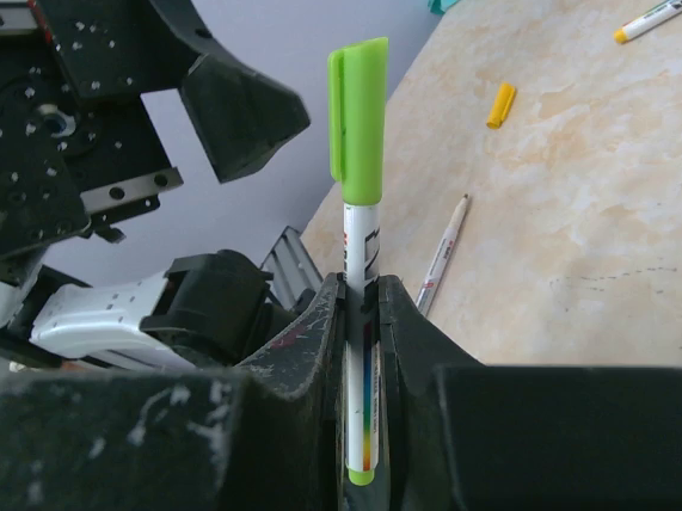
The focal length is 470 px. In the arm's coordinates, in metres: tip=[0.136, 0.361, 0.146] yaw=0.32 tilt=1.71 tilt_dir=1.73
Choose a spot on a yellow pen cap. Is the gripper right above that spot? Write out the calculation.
Yellow pen cap: at (505, 96)
Going straight down, the gripper lands at: (605, 434)
Offset right in the picture ≈ 0.040 m (measured in the arm's xy plane; from this camera angle, the point appears left of the landing spot)
Offset up in the picture ≈ 0.272 m
Picture right, in the arm's axes = (cos(yaw), sin(yaw)) = (cos(0.32), sin(0.32)) = (0.949, 0.315)
Picture up, in the arm's axes = (-sin(yaw), cos(yaw)) = (-0.315, 0.949)
Move = offset right × picture right + offset up × picture up = 0.040 × (0.949, 0.315) + 0.272 × (-0.315, 0.949) = (-0.048, 0.271) m
New position = tip + move = (0.136, 0.361) + (-0.048, 0.271) = (0.088, 0.632) m
Distance to move = √((-0.048)² + 0.271²) = 0.275 m
Lined up (within 0.02 m)? 0.275 ≥ 0.02, so no
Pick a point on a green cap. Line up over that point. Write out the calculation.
Green cap: at (357, 68)
Going straight down, the gripper lands at: (605, 434)
Offset right in the picture ≈ 0.051 m (measured in the arm's xy plane; from this camera angle, the point appears left of the landing spot)
Offset up in the picture ≈ 0.005 m
Picture right, in the arm's axes = (cos(yaw), sin(yaw)) = (cos(0.32), sin(0.32)) = (0.949, 0.315)
Picture up, in the arm's axes = (-sin(yaw), cos(yaw)) = (-0.315, 0.949)
Move = offset right × picture right + offset up × picture up = 0.051 × (0.949, 0.315) + 0.005 × (-0.315, 0.949) = (0.047, 0.021) m
New position = tip + move = (0.136, 0.361) + (0.047, 0.021) = (0.183, 0.382) m
Distance to move = √(0.047² + 0.021²) = 0.051 m
Lined up before moving (within 0.02 m)? 0.051 ≥ 0.02, so no
